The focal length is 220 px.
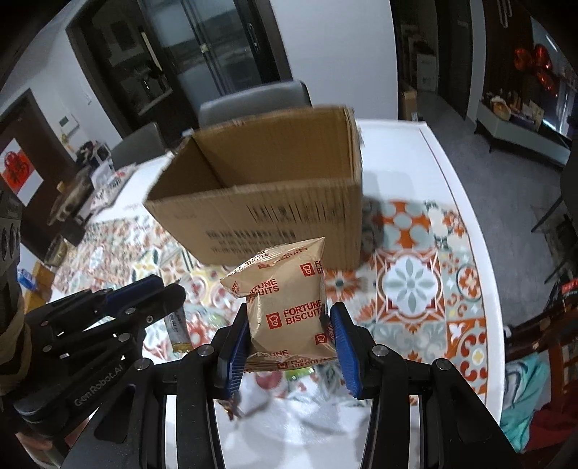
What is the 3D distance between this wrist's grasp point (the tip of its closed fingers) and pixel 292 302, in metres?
0.024

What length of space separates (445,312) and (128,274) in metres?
0.549

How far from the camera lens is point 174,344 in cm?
14.2

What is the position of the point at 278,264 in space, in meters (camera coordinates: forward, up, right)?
(0.115, -0.008, -0.007)

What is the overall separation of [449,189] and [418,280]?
195 mm

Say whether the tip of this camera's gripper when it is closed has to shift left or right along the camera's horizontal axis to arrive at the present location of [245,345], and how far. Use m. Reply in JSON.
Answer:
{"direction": "left", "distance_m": 0.023}

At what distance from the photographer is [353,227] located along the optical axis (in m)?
0.192

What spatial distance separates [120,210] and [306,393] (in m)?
0.705

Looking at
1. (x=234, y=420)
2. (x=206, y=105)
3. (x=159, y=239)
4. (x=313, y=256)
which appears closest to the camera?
(x=313, y=256)

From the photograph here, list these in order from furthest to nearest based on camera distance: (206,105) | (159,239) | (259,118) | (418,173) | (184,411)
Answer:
(206,105) > (159,239) > (418,173) > (259,118) > (184,411)

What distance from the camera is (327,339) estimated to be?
0.345 feet

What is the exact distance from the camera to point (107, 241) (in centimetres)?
47.1

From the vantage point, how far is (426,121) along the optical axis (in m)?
1.679

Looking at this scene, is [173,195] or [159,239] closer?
[173,195]

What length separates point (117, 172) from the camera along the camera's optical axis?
619 millimetres

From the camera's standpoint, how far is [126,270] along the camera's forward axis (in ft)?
1.248

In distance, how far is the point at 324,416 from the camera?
18.8 cm

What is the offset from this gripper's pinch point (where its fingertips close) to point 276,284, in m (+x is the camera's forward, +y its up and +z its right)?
(-0.020, 0.019, -0.009)

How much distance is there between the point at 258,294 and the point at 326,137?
0.235 m

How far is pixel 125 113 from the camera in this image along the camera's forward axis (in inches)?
50.09

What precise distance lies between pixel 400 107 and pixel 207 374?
58.88 inches

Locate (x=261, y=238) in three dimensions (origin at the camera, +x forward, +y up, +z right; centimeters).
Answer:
(23.0, 1.1, -3.2)

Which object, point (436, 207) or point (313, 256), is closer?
point (313, 256)

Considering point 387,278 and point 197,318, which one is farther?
point 197,318

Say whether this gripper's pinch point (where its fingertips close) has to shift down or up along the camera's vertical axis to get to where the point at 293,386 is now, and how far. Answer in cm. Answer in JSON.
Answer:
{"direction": "down", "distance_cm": 11.7}

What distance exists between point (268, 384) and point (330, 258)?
0.163m

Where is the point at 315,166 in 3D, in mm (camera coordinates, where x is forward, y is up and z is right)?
(308, 120, 34)
